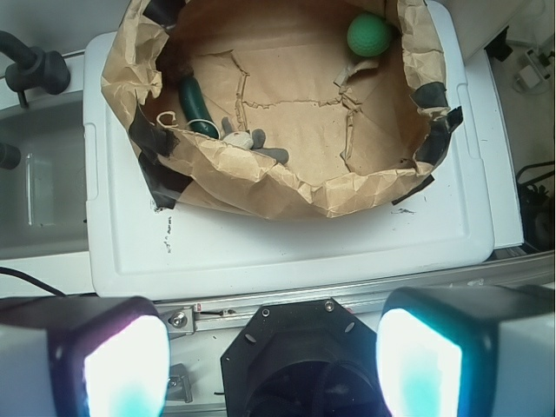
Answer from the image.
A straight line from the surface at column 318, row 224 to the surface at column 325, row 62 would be 172 millimetres long.
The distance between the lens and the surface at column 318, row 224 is 293 millimetres.
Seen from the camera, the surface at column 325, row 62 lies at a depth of 300 millimetres.
